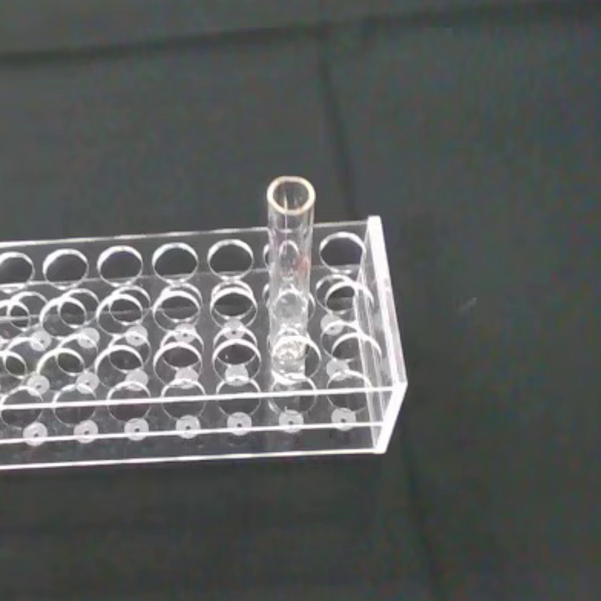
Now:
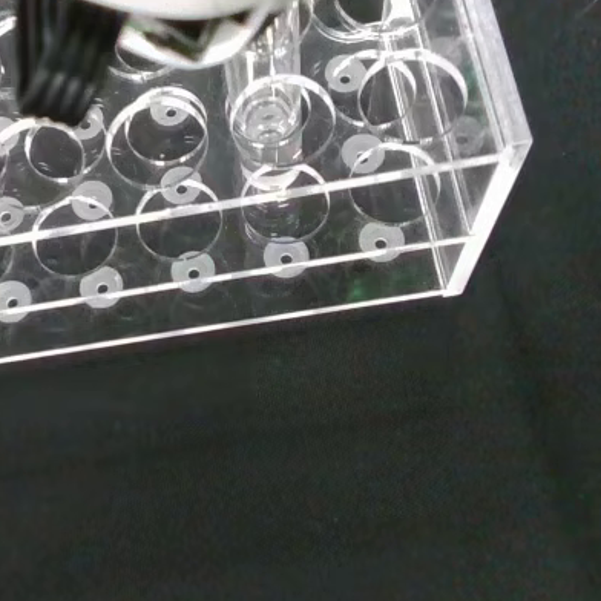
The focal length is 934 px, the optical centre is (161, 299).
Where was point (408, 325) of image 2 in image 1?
[354, 466]
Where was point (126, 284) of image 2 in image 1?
[202, 426]
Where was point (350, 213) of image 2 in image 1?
[327, 404]
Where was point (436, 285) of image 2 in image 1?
[370, 446]
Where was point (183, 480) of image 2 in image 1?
[225, 537]
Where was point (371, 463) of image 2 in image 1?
[328, 538]
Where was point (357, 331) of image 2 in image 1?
[327, 467]
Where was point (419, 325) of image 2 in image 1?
[360, 467]
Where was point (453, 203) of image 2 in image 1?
[378, 405]
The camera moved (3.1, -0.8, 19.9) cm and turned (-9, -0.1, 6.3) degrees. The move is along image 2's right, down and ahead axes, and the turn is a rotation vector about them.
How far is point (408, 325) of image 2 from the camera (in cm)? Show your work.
Match in image 1: (354, 466)
Lens distortion: small
Corrected for the turn = (354, 466) rotated by (9, 0.1, -6.3) degrees = (362, 296)
Parallax in x = 362 - 408 = -46 px
Pixels from centre = 362 - 161 = 201 px
Depth = (focal length · move right - pixels from centre · move ahead) / parallax = (934 · 3.1 - 201 · 19.9) / (-46) = (2895.4 - 3999.9) / (-46) = -1104.5 / (-46) = 24.0 cm
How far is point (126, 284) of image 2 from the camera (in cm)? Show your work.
Match in image 1: (202, 426)
Lens distortion: small
Corrected for the turn = (202, 426) rotated by (9, 0.1, -6.3) degrees = (209, 274)
Parallax in x = 209 - 126 = 83 px
Pixels from centre = 209 - 161 = 48 px
Depth = (focal length · move right - pixels from centre · move ahead) / parallax = (934 · 3.1 - 48 · 19.9) / 83 = (2895.4 - 955.2) / 83 = 1940.2 / 83 = 23.4 cm
